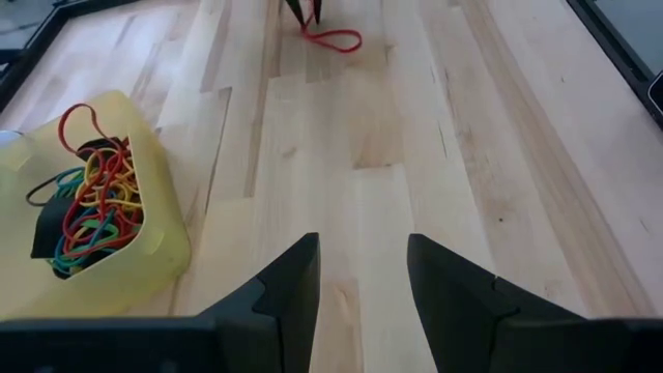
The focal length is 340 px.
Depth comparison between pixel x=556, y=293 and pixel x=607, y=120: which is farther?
Farther: pixel x=607, y=120

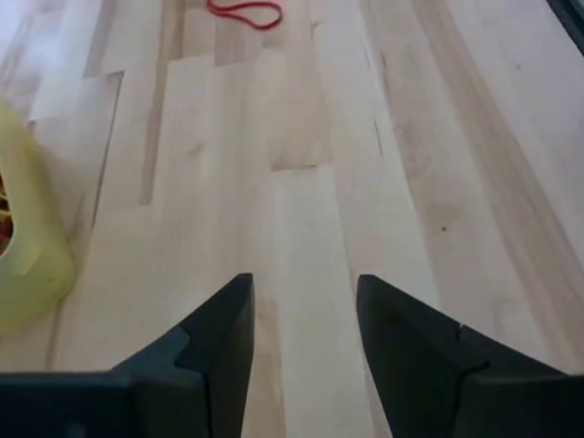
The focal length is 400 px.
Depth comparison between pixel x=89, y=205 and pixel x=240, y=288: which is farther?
Farther: pixel x=89, y=205

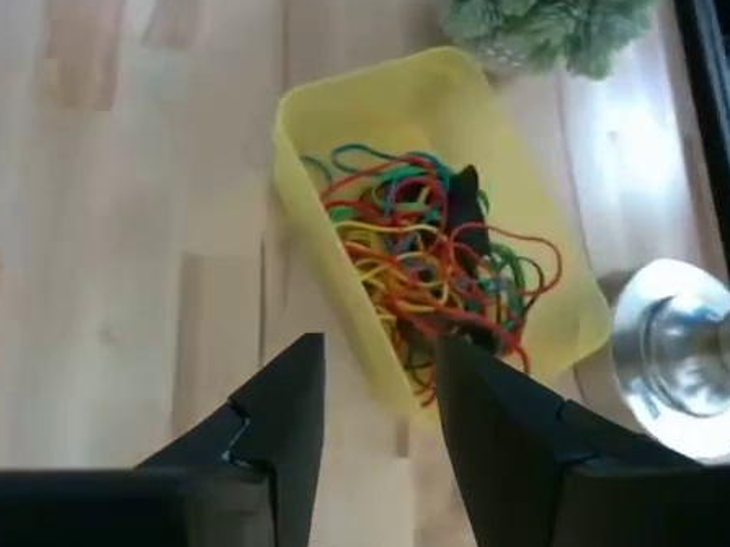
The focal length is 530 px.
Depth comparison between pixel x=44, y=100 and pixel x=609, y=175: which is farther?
Farther: pixel x=609, y=175

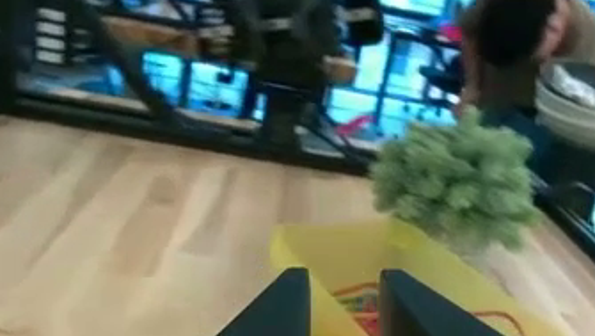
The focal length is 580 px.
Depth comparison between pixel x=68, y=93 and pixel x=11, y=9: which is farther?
Farther: pixel x=68, y=93

